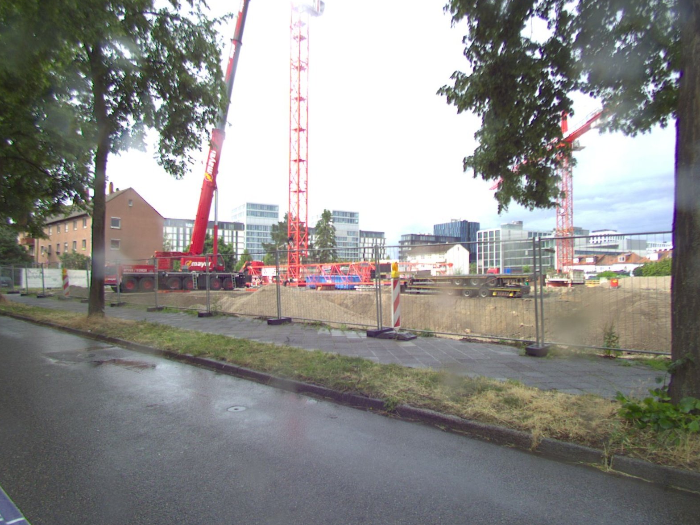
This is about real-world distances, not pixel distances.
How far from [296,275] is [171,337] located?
54.3m

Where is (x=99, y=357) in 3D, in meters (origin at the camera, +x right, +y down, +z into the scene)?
(-6.97, 2.58, 12.13)

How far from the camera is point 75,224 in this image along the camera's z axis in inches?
2292

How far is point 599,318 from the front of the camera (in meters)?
27.3

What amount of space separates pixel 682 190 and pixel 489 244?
14.3 feet

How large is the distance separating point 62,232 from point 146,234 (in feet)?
42.3

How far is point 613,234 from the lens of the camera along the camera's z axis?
23.6ft

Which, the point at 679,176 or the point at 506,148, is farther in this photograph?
the point at 506,148

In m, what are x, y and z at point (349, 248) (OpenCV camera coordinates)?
(-0.02, -0.33, 10.54)

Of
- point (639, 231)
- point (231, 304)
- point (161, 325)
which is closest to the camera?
point (639, 231)

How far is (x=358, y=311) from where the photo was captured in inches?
1526

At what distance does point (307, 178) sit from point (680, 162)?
63405 millimetres

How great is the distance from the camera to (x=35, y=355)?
26.6 feet

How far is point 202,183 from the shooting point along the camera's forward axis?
155 ft

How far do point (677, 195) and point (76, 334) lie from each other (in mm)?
12407

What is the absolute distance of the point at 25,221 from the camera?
1157 inches

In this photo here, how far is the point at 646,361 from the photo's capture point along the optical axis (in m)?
21.2

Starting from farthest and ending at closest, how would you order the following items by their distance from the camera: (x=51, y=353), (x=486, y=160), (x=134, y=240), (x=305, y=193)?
1. (x=305, y=193)
2. (x=134, y=240)
3. (x=51, y=353)
4. (x=486, y=160)

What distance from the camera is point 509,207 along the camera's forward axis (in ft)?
23.6

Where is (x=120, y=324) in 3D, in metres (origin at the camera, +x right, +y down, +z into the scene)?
(-6.12, 1.60, 11.64)

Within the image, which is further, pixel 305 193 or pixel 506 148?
pixel 305 193

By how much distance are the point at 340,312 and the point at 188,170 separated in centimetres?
1879

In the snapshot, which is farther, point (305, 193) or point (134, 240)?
point (305, 193)
